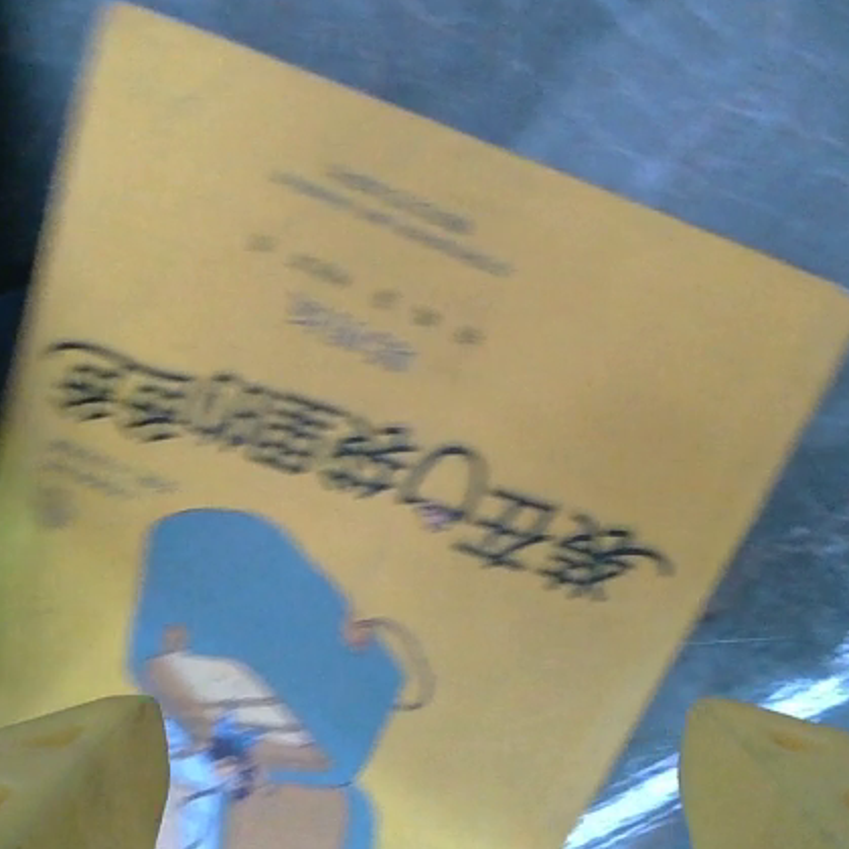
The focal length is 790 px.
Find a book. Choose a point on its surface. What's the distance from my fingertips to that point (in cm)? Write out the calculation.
Where the fingertips would meet: at (424, 735), depth ≈ 9.3 cm
Book: at (398, 432), depth ≈ 14.5 cm
Ahead = object depth − fingertip depth = 14.5 − 9.3 = 5.2 cm
Right of the fingertips ≈ -0.5 cm
Down from the fingertips ≈ -3.6 cm
Total distance = √(ahead² + right² + down²) = √(5.2² + (-0.5)² + (-3.6)²) = 6.3 cm
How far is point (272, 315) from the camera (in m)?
0.15
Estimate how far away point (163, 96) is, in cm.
14.9
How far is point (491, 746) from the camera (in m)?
0.15
